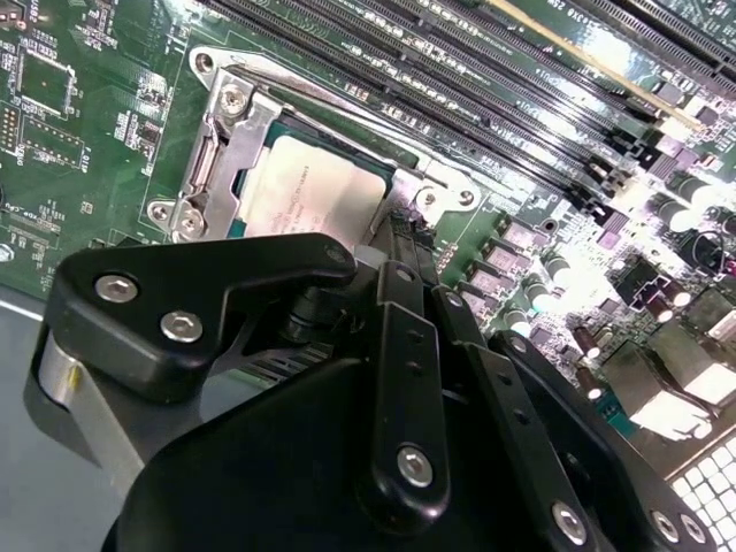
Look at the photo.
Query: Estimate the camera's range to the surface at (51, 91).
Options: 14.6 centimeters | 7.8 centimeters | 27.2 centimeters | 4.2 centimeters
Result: 14.6 centimeters
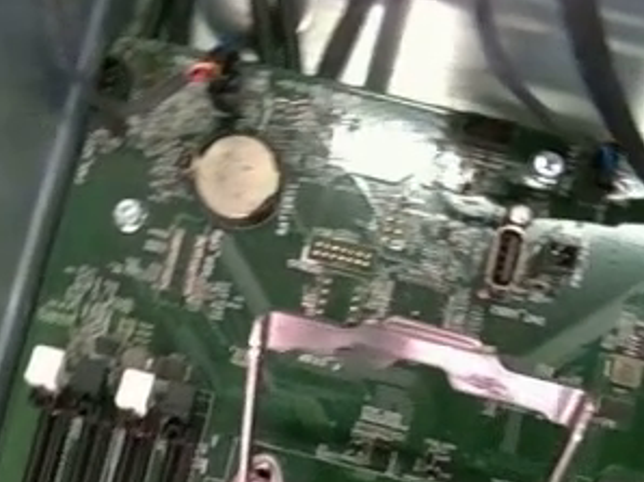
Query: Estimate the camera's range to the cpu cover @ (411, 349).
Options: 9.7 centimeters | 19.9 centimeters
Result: 19.9 centimeters
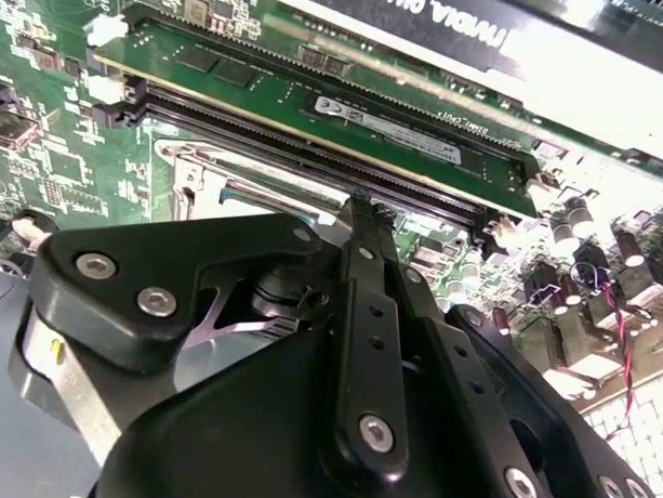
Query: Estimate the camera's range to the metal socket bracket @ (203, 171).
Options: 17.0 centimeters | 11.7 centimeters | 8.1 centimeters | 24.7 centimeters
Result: 17.0 centimeters
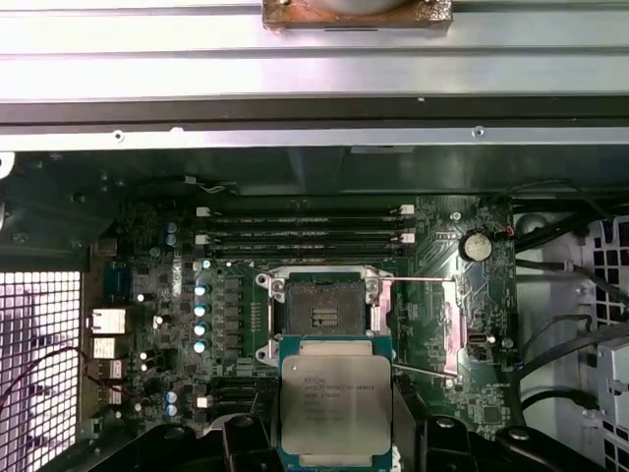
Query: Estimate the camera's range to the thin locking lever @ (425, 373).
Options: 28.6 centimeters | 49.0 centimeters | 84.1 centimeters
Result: 28.6 centimeters
